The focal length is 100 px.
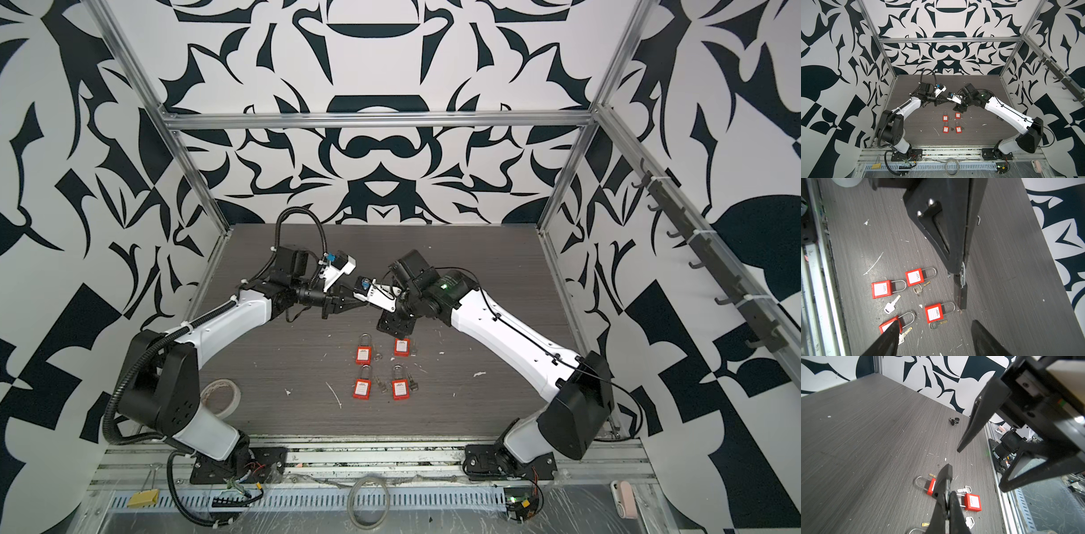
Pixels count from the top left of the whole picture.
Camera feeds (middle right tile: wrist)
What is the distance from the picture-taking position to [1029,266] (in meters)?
0.360

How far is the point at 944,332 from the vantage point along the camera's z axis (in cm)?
28.6

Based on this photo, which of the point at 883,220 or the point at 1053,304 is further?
the point at 1053,304

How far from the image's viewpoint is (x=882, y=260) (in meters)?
0.290

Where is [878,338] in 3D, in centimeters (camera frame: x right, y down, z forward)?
(-4.2, 4.8, 7.1)

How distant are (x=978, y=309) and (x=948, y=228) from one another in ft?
0.994

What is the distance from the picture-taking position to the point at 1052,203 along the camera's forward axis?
0.364 meters

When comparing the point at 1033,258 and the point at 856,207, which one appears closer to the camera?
the point at 856,207

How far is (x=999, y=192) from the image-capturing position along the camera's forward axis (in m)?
0.386

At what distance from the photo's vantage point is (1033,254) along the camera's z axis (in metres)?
0.370

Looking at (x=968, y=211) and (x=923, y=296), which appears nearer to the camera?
(x=968, y=211)

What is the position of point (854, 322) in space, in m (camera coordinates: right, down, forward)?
(-0.214, 0.133, 0.260)

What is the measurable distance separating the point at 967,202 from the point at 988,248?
0.315m

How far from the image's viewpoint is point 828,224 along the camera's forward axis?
11.15 inches

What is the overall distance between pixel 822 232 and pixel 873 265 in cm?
16.5

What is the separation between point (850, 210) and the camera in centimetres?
29.7

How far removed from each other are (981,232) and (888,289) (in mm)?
342
